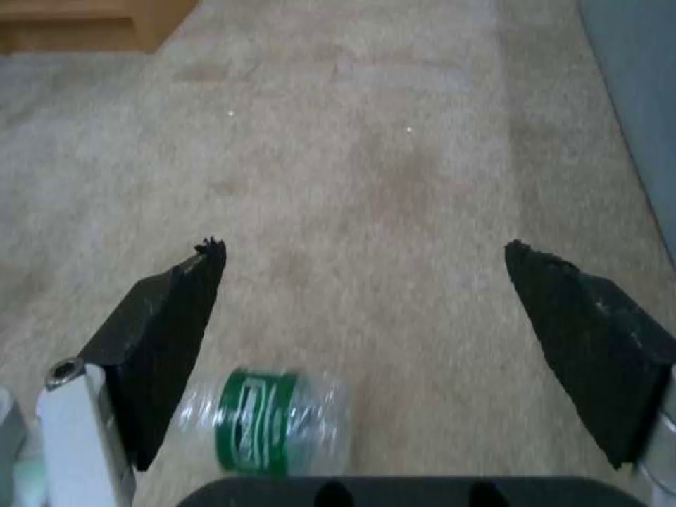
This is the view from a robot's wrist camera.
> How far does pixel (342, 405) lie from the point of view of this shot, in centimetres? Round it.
Around 25 cm.
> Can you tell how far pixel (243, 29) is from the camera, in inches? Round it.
Somewhere near 29 in.
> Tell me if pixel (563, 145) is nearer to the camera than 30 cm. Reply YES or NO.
NO
